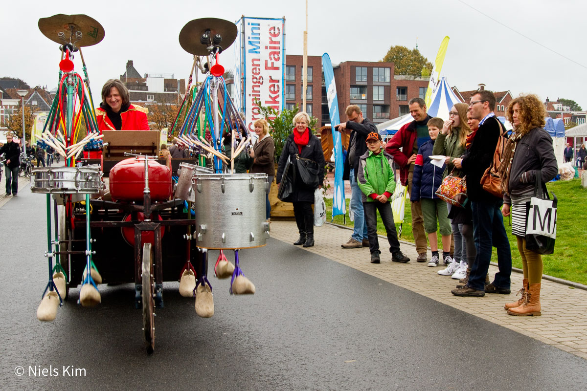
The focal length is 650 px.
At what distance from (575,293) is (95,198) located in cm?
529

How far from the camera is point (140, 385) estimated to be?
4.23 meters

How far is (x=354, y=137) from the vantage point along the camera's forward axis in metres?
10.4

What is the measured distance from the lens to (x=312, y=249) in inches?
423

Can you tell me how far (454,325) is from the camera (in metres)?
5.84

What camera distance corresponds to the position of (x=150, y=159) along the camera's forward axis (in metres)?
5.49

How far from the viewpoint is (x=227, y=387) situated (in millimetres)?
4215

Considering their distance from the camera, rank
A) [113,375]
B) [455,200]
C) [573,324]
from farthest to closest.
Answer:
[455,200]
[573,324]
[113,375]

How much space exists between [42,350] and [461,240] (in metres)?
5.18

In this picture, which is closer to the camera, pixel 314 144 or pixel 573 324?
pixel 573 324

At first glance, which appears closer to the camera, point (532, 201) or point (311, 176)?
point (532, 201)

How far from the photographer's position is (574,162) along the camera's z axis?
43.4 m

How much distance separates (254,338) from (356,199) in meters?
5.62

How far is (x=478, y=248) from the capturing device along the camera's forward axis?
6.95 m

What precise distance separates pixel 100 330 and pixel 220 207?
176cm

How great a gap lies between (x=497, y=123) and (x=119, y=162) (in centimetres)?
395

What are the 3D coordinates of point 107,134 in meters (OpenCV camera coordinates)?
(-1.88, -0.62, 6.58)

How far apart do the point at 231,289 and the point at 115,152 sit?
7.76 ft

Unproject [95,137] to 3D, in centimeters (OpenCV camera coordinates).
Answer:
(-166, -49, 547)

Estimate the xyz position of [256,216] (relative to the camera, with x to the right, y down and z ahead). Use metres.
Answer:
(-0.29, 0.16, 4.98)

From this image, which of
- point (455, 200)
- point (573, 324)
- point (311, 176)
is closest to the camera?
point (573, 324)

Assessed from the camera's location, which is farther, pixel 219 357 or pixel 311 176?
pixel 311 176

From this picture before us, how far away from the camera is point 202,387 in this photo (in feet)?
13.8
